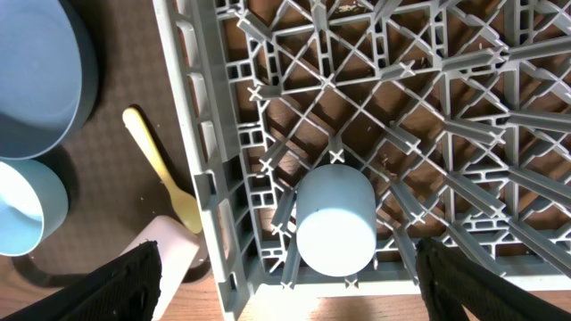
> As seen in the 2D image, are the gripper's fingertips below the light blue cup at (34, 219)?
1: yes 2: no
1
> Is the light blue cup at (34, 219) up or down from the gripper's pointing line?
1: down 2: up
1
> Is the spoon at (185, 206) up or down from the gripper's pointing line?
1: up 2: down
2
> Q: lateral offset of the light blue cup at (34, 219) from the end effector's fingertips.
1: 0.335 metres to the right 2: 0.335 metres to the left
2
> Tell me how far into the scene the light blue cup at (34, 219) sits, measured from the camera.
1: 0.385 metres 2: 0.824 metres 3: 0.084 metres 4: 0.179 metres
1
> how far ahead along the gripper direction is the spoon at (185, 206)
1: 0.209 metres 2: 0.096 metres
1
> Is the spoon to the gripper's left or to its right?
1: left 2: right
1
